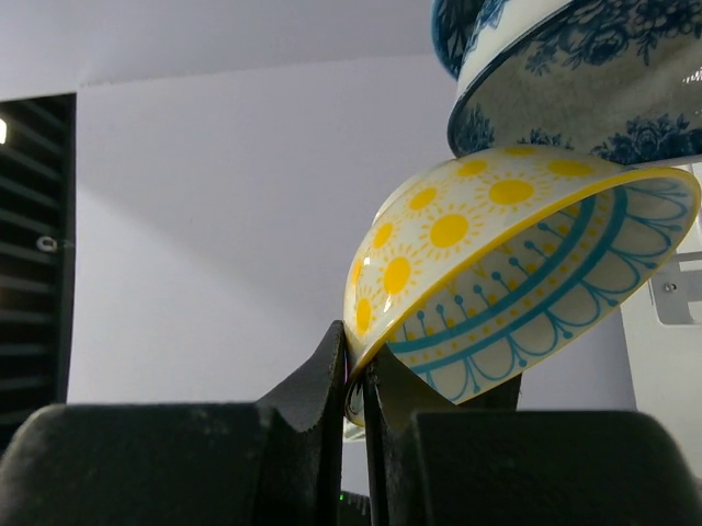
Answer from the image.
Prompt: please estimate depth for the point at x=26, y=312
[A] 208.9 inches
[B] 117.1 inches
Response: [B] 117.1 inches

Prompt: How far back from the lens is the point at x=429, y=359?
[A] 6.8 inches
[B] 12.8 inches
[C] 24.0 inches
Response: [A] 6.8 inches

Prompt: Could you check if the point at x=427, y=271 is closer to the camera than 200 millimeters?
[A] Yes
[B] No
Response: [A] Yes

